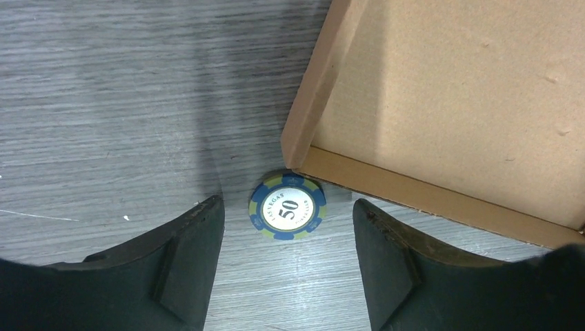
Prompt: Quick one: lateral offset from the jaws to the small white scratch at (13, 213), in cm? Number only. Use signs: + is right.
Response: -13.2

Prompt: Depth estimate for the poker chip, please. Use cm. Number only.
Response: 15.3

